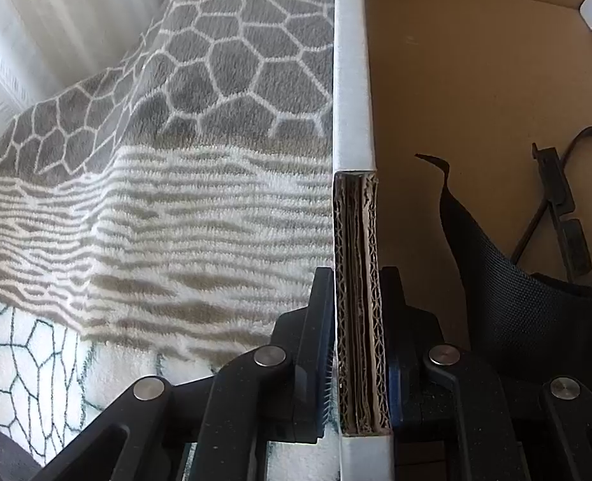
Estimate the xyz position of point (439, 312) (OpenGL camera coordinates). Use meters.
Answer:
(0.049, -0.027, -0.131)

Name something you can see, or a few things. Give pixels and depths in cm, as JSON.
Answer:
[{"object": "cardboard box", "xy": [352, 76], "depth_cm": 9.5}]

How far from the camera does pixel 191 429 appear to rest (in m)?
0.073

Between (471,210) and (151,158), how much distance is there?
0.454 ft

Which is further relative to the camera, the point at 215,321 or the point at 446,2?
the point at 446,2

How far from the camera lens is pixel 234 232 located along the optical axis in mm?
152

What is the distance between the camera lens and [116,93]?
0.247m

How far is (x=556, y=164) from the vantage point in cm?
13.1

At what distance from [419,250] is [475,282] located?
26 mm

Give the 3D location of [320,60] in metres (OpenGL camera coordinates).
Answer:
(0.010, 0.086, -0.176)

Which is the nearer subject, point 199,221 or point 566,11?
point 199,221

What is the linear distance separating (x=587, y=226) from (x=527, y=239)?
1.30 inches

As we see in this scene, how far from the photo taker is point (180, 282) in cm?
14.7

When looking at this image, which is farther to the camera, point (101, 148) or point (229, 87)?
point (101, 148)

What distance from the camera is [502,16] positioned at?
179 mm

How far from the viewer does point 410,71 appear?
0.167 m

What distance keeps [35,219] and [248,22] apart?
0.187m

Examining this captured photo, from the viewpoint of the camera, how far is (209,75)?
18.0 centimetres
